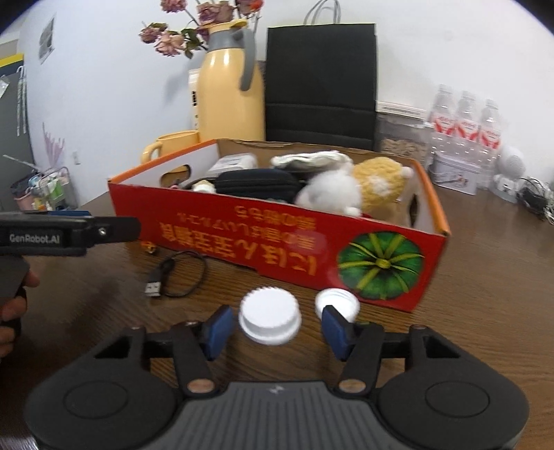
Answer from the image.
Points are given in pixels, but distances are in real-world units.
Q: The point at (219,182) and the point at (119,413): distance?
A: 19.8 cm.
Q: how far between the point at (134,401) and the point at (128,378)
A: 0.9 cm.
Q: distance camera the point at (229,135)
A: 45.6 cm.
